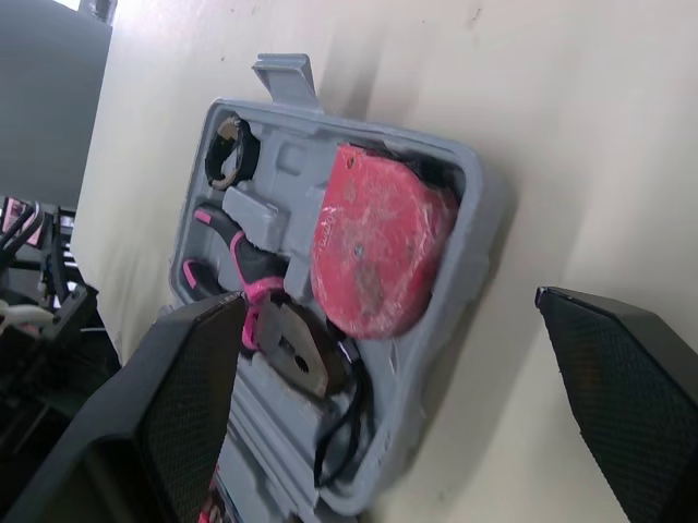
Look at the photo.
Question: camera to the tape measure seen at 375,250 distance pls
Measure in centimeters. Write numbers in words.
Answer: thirteen centimetres

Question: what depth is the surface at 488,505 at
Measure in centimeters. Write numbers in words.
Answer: twelve centimetres

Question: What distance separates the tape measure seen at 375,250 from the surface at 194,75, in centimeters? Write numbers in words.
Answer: twenty-nine centimetres

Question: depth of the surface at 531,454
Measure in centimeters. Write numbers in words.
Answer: eleven centimetres

